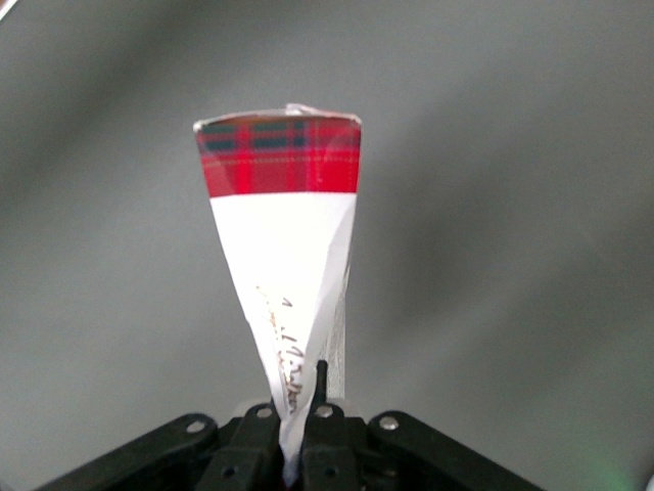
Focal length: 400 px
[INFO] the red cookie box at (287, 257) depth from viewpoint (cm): 12.8
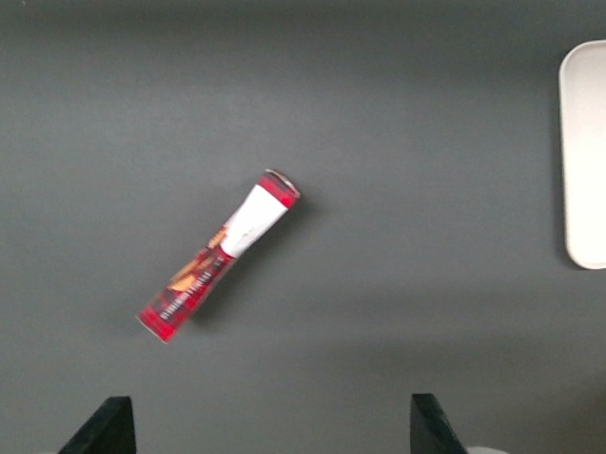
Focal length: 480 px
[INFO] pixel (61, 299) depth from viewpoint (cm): 59.6
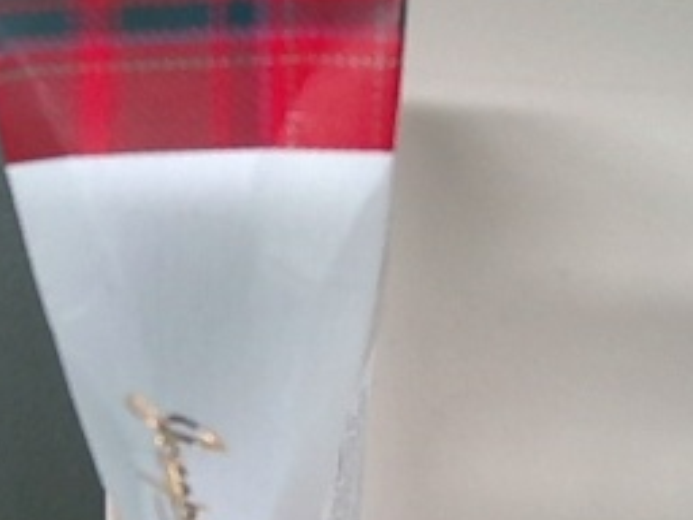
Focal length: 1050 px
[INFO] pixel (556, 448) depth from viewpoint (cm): 28.6
